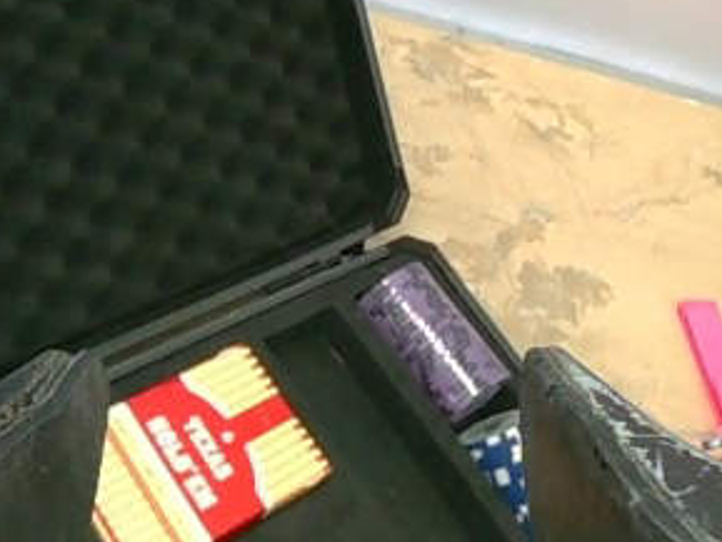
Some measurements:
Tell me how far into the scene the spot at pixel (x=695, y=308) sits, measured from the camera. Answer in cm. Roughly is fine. About 64cm
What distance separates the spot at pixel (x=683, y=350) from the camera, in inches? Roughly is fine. About 24in
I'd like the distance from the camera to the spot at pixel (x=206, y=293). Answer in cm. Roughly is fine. About 47cm
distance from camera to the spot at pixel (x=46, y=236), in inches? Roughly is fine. About 17in
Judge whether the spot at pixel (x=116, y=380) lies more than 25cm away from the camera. Yes
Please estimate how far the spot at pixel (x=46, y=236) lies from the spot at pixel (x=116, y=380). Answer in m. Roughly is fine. About 0.07m
